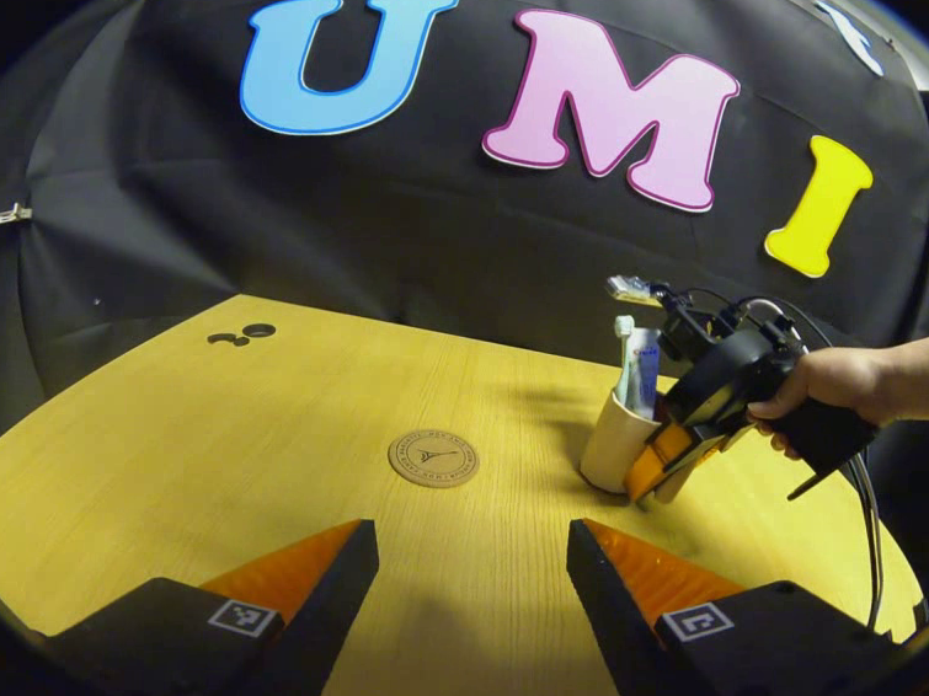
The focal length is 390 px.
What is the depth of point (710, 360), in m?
0.236
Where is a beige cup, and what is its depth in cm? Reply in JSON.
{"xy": [608, 450], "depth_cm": 35.1}
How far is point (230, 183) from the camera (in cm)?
47.7
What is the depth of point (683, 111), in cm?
41.6
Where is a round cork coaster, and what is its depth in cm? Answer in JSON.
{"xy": [433, 458], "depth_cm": 35.9}
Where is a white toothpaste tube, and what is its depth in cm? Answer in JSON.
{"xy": [645, 376], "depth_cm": 32.9}
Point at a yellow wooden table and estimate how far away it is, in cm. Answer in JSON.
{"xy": [183, 456], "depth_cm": 26.5}
